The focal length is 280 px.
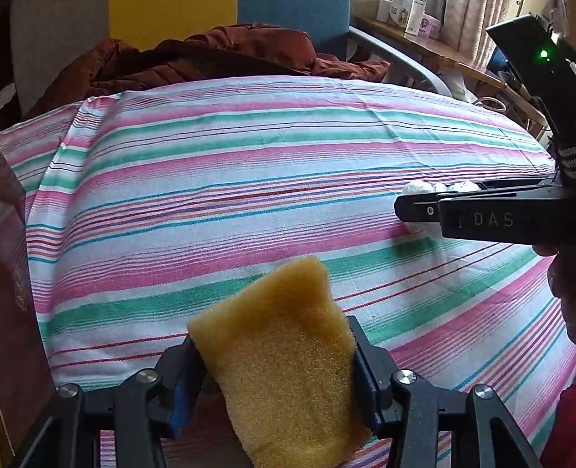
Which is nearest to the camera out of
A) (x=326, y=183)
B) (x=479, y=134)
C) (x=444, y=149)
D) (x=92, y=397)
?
(x=92, y=397)

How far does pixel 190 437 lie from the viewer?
0.304 feet

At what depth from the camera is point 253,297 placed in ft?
0.294

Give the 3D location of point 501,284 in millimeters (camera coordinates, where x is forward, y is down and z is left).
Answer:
(173, 38, -172)

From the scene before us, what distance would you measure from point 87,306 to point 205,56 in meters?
0.406

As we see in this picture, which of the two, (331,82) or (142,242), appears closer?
(142,242)

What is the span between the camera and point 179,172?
196mm

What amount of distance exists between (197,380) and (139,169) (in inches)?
6.83

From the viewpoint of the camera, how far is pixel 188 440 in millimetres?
92

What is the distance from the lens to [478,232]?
101 mm

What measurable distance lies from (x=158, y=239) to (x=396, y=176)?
0.648 ft

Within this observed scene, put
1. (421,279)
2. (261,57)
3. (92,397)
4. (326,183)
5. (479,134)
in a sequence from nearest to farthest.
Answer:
1. (92,397)
2. (421,279)
3. (326,183)
4. (479,134)
5. (261,57)

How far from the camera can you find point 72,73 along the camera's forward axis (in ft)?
1.031

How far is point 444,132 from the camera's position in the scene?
12.45 inches

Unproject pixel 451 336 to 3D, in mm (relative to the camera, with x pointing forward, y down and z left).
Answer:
(142, 61, -101)

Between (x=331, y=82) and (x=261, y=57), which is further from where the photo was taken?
(x=261, y=57)

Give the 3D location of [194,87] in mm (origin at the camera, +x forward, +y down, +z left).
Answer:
(293, -180, 111)

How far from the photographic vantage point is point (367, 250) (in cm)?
17.5

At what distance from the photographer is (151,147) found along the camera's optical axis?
0.694 ft

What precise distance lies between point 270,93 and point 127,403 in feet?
1.050

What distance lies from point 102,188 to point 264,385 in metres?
0.185

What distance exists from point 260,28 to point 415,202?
0.438 meters

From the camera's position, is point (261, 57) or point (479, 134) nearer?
point (479, 134)
